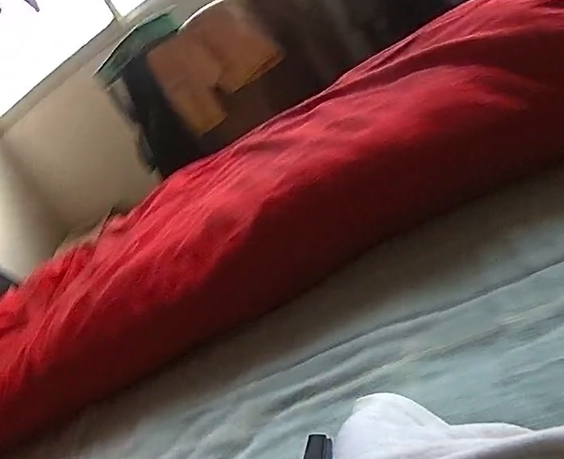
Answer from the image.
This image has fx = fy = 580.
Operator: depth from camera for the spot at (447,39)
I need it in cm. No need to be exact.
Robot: 70 centimeters
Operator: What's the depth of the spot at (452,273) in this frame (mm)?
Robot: 490 millimeters
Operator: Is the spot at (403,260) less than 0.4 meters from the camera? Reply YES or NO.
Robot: NO
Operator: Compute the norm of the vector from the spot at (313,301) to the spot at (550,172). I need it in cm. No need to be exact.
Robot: 27 centimeters
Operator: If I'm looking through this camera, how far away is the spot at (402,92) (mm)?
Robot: 655 millimeters
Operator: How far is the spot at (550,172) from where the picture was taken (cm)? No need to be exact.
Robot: 55 centimeters
